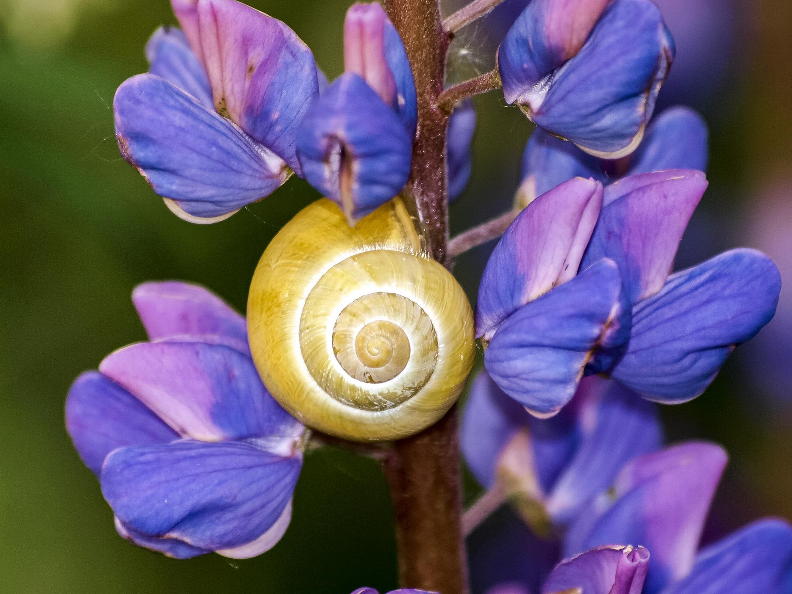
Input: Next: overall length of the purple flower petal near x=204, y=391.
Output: 16 millimetres
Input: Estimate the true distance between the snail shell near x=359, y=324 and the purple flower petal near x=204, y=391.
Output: 17 millimetres
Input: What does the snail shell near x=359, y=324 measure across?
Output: 18 millimetres
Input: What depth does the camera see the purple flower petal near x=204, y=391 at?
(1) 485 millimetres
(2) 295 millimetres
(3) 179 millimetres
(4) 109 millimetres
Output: (4) 109 millimetres
